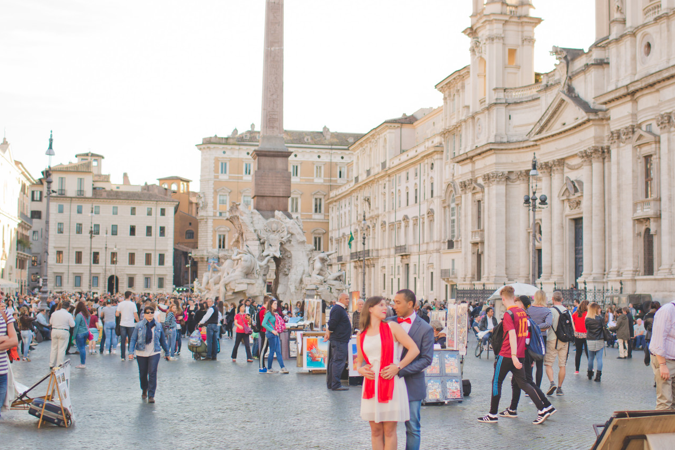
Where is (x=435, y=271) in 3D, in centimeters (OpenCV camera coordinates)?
(692, 328, 6252)

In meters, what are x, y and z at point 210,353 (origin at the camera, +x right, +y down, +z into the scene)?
(-3.02, 3.08, 21.56)

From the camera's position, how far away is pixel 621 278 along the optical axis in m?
38.9

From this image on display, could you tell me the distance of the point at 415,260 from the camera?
66.8 meters

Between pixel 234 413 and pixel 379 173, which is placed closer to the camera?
pixel 234 413

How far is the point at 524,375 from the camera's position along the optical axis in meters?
10.3

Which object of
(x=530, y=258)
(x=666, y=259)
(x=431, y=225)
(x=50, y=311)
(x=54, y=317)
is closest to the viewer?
(x=54, y=317)

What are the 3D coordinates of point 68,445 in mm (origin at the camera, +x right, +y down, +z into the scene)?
(-2690, 2213, 9147)

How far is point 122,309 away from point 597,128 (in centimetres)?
2943

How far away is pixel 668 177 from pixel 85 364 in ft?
82.9

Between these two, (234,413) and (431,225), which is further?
(431,225)

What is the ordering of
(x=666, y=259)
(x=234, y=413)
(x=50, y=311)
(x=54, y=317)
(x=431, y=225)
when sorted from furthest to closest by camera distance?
(x=431, y=225), (x=666, y=259), (x=50, y=311), (x=54, y=317), (x=234, y=413)

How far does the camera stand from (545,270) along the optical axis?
4780 cm

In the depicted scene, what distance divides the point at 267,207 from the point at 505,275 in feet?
70.8

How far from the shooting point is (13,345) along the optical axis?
793cm

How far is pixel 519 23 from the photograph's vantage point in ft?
176

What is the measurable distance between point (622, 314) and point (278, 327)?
375 inches

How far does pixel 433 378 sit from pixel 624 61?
31.1 meters

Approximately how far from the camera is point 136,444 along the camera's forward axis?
9.20m

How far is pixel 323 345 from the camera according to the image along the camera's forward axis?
17.7 m

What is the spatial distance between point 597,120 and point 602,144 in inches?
47.1

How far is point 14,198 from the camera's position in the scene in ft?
241
